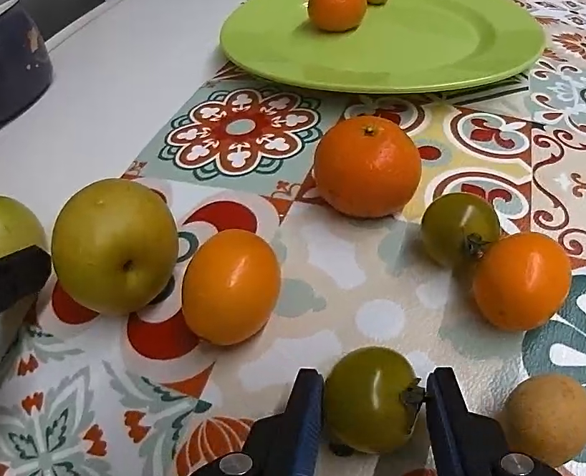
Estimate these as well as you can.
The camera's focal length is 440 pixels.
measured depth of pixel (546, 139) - 199 mm.
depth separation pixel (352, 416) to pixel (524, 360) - 21 mm.
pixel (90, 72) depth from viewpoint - 332 mm.
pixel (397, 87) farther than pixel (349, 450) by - 83 mm.
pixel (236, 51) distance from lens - 259 mm.
